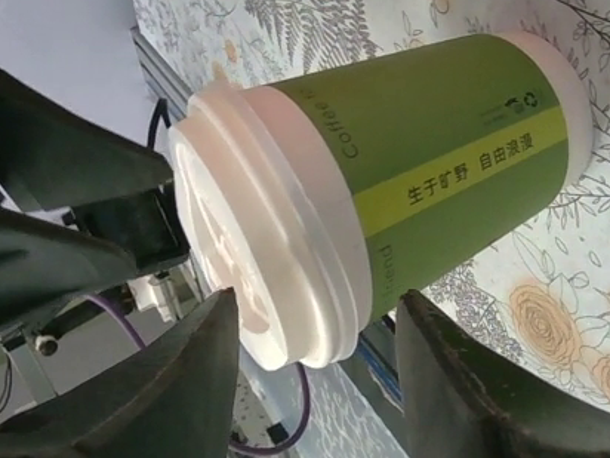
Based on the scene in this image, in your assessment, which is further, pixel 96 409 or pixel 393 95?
pixel 393 95

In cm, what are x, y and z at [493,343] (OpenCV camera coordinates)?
(9.3, 5.6, 31.4)

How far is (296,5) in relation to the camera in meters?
0.36

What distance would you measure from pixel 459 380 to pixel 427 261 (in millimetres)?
87

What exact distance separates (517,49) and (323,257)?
101 millimetres

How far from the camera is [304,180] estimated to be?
15.0 centimetres

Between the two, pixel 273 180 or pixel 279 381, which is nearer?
pixel 273 180

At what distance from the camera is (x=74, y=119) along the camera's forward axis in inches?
9.87

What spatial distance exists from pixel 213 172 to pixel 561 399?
0.334ft

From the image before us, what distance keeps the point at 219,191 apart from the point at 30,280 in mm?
101

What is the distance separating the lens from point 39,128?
249mm

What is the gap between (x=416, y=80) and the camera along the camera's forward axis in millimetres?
177

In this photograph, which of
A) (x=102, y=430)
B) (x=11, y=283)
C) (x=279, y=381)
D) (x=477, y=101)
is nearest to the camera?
(x=102, y=430)

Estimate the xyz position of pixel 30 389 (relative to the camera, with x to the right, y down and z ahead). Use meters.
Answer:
(-0.409, 0.238, 0.963)

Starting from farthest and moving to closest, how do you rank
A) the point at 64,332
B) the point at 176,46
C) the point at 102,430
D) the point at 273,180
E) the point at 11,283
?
the point at 64,332
the point at 176,46
the point at 11,283
the point at 273,180
the point at 102,430

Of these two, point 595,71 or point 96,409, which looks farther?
point 595,71

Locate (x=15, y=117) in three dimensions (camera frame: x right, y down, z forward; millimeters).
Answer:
(-111, -43, 247)

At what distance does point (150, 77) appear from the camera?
2.633 ft

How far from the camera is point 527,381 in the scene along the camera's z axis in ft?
0.29

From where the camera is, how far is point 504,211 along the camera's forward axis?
0.19 meters

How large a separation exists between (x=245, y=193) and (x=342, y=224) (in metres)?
0.03

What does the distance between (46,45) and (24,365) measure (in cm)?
49.0

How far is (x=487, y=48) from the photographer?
0.651 ft
